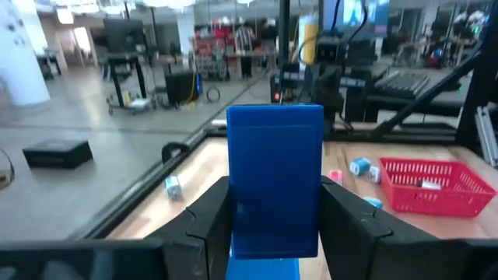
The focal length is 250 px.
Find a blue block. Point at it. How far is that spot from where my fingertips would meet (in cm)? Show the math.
Where the fingertips would meet: pixel (274, 186), depth ≈ 11.0 cm
Blue block: pixel (274, 179), depth ≈ 9.2 cm
Forward = object depth - fingertip depth = 9.2 - 11.0 = -1.8 cm
Right of the fingertips ≈ -0.2 cm
Down from the fingertips ≈ -0.6 cm
Distance = √(forward² + right² + down²) = √((-1.8)² + (-0.2)² + (-0.6)²) = 1.9 cm
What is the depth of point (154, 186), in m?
0.546
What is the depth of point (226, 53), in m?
4.794
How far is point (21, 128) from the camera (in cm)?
357.5
